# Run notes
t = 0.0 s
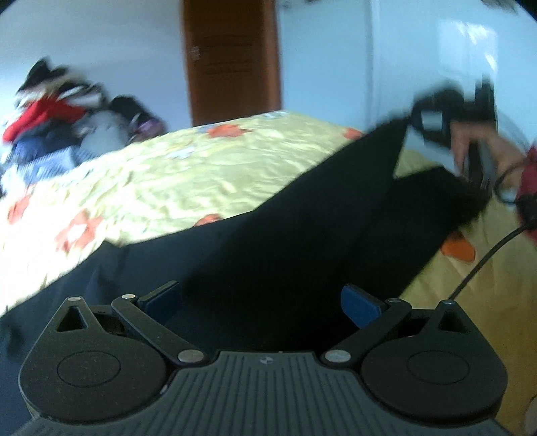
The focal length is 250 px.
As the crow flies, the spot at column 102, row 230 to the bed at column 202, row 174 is 7.4 inches.
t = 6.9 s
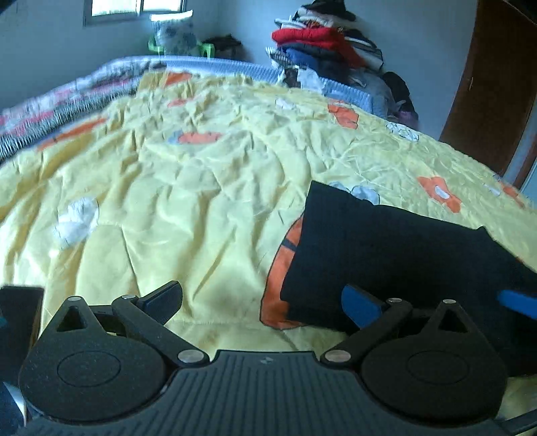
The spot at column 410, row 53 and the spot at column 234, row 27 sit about 76.2 inches from each other.
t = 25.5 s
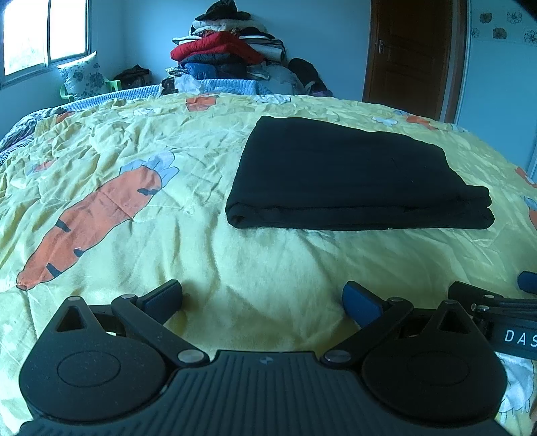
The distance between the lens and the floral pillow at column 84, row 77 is 58.6 inches.
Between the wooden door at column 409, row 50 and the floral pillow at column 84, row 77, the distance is 120.8 inches.
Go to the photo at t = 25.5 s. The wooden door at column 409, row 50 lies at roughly 67.7 inches from the camera.
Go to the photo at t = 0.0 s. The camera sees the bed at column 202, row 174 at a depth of 16.1 inches.
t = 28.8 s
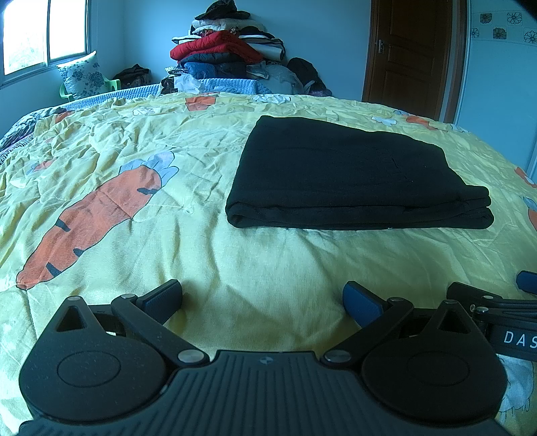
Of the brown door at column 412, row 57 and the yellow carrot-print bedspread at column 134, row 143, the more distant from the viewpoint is the brown door.
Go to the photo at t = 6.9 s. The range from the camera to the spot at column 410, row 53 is 67.1 inches.
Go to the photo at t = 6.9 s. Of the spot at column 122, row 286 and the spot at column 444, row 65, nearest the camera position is the spot at column 122, row 286.
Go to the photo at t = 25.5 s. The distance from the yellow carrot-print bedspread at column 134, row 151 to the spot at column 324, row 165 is 10.6 inches.
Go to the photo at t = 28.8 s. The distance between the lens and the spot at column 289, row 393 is 1.9 inches.
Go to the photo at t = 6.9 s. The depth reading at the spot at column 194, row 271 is 7.9 inches.
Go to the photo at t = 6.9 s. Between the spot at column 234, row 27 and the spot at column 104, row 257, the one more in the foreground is the spot at column 104, row 257.
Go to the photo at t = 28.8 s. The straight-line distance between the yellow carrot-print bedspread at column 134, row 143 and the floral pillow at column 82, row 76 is 86.0 inches.
